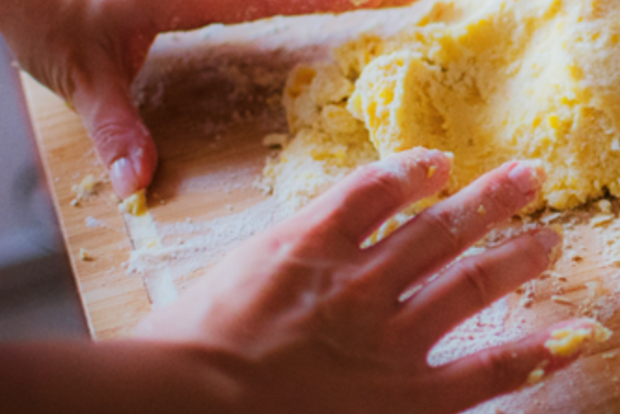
The crumbly dough piece at (x=550, y=69) is how far from the camera?
Answer:
59.1 cm.
Distance of the dough crumb at (x=576, y=338) from the lens?
Answer:
51.6 cm, roughly.
Determine the length of the dough crumb at (x=576, y=338).
Answer:
It's about 2.2 cm long.
